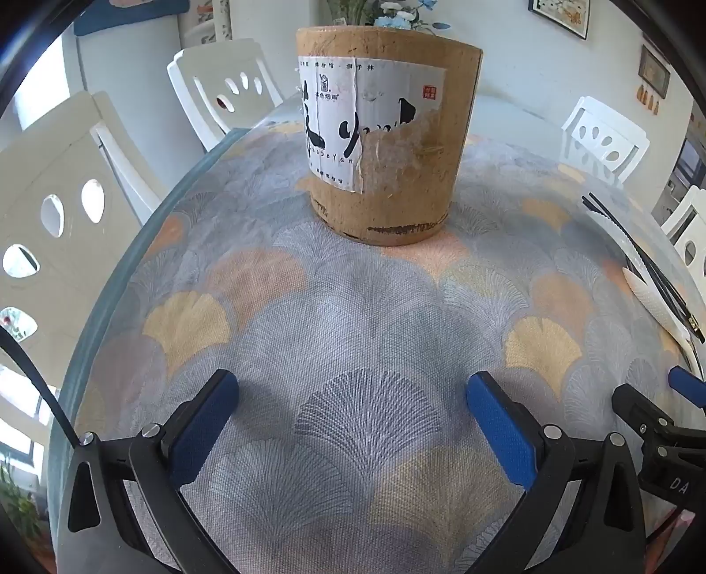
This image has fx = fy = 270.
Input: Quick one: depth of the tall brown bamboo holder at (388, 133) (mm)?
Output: approx. 100 mm
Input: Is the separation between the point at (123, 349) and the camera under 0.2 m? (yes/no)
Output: yes
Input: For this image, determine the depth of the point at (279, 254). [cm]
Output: approx. 14.7 cm
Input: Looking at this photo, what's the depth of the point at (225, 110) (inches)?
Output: approx. 14.8 in
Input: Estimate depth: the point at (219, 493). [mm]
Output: approx. 76 mm
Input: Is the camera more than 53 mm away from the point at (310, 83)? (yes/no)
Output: yes
